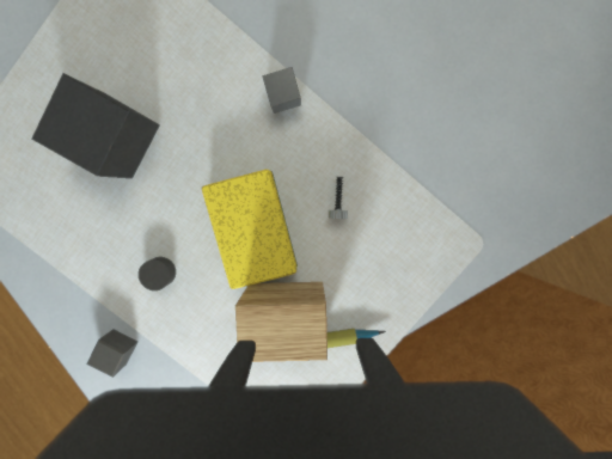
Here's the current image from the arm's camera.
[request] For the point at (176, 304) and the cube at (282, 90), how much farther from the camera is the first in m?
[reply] 0.051 meters
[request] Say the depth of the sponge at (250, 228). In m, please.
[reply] 0.322 meters
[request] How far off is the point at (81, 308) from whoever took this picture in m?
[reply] 0.361 meters
